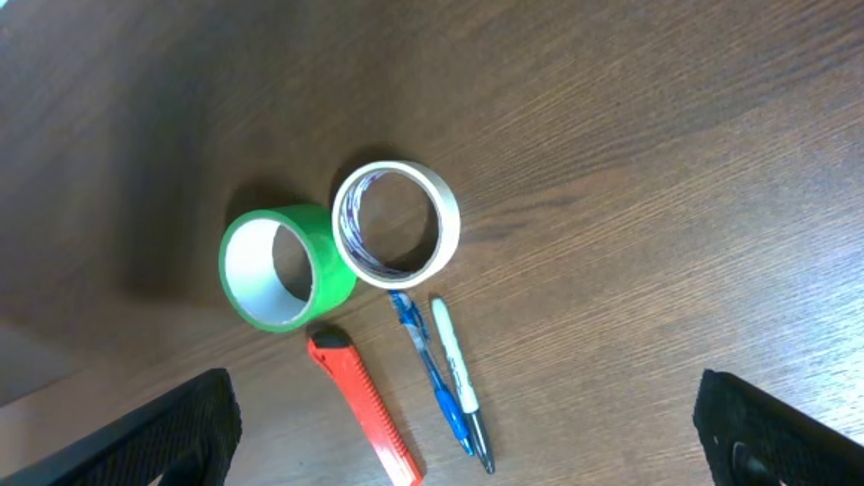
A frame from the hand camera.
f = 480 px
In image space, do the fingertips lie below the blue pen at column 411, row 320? Yes.
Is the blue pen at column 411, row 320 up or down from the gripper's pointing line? Down.
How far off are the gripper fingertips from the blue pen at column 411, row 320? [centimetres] Approx. 27.4 cm.
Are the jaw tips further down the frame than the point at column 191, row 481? No.
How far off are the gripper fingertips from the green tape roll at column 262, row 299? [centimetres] Approx. 32.6 cm.
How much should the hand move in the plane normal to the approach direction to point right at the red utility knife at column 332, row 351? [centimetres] 11.1 cm to the left / 18.2 cm down.
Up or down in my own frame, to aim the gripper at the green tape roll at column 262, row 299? Down.
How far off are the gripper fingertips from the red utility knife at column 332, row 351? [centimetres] Approx. 31.2 cm.
